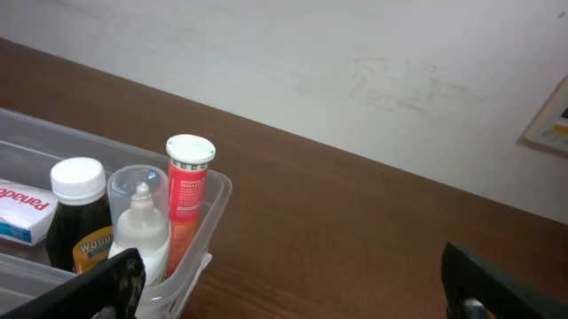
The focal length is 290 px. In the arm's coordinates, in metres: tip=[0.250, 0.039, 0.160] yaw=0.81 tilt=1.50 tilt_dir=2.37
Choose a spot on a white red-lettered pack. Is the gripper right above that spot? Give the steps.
White red-lettered pack: pixel (28, 203)
Spot straight below the gripper: below the picture
Offset right in the picture ~ -0.202 m
Offset up in the picture ~ 0.140 m
Picture right, in the arm's axes = (cos(yaw), sin(yaw)) = (cos(0.81), sin(0.81)) = (0.689, 0.724)
Picture up, in the arm's axes = (-sin(yaw), cos(yaw)) = (-0.724, 0.689)
Move = offset right * picture right + offset up * picture up = -0.202 * (0.689, 0.724) + 0.140 * (-0.724, 0.689) = (-0.241, -0.050) m
New position = tip + move = (0.250, 0.039) + (-0.241, -0.050) = (0.009, -0.011) m
Length of the move = sqrt((-0.241)**2 + (-0.050)**2) = 0.246 m
Lined up (within 0.02 m)? 0.246 >= 0.02, so no
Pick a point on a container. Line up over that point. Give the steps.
Container: pixel (38, 142)
Spot straight below the gripper: below the picture
Offset right in the picture ~ -0.211 m
Offset up in the picture ~ 0.173 m
Picture right, in the arm's axes = (cos(yaw), sin(yaw)) = (cos(0.81), sin(0.81)) = (0.689, 0.724)
Picture up, in the arm's axes = (-sin(yaw), cos(yaw)) = (-0.724, 0.689)
Move = offset right * picture right + offset up * picture up = -0.211 * (0.689, 0.724) + 0.173 * (-0.724, 0.689) = (-0.271, -0.034) m
New position = tip + move = (0.250, 0.039) + (-0.271, -0.034) = (-0.021, 0.005) m
Length of the move = sqrt((-0.271)**2 + (-0.034)**2) = 0.273 m
Lined up before moving (within 0.02 m)? 0.273 >= 0.02, so no
